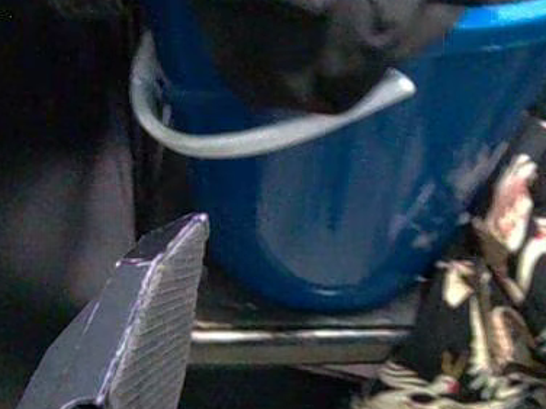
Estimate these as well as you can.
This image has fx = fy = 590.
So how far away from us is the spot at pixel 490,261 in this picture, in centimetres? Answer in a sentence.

Judging by eye, the spot at pixel 490,261 is 41.8cm from the camera.

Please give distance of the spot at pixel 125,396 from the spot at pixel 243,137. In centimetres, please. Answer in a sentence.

The Euclidean distance from the spot at pixel 125,396 to the spot at pixel 243,137 measures 16.5cm.

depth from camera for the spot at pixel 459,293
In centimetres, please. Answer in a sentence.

The camera sees the spot at pixel 459,293 at a depth of 42.6cm.

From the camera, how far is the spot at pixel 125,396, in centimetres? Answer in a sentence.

Judging by eye, the spot at pixel 125,396 is 7.6cm from the camera.

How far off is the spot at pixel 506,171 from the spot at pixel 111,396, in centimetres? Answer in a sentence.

The Euclidean distance from the spot at pixel 111,396 to the spot at pixel 506,171 measures 39.1cm.

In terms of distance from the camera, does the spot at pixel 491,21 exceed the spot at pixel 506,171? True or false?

False.

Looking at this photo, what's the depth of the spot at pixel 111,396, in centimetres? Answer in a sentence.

The distance between the lens and the spot at pixel 111,396 is 7.1cm.

